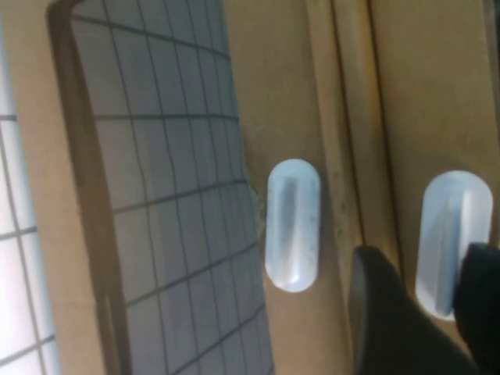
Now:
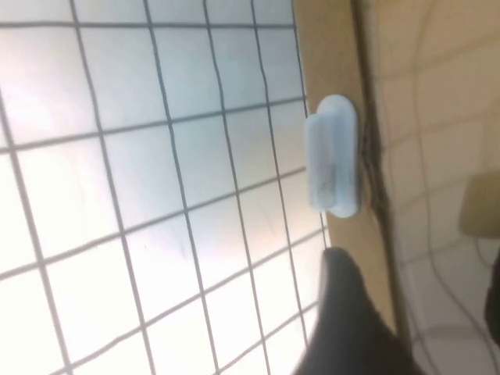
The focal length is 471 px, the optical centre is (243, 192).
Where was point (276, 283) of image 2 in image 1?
out of view
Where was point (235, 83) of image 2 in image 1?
out of view
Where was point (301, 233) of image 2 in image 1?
out of view
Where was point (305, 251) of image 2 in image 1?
out of view
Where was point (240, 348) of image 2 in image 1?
out of view
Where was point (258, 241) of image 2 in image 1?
out of view
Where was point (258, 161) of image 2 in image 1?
out of view
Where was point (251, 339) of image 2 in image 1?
out of view
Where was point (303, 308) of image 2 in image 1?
out of view
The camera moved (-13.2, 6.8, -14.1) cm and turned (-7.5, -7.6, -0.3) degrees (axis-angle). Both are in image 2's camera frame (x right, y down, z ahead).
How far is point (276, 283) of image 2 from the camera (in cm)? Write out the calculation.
In image 1: out of view, so can't triangulate
Depth by eye ~ 31.7 cm
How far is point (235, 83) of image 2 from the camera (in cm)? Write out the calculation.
In image 1: out of view, so can't triangulate
Depth by eye ~ 29.1 cm
